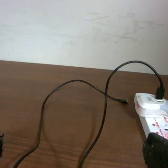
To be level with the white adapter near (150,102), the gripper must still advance 0.21 m.
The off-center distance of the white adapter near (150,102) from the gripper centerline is 0.17 m to the right.
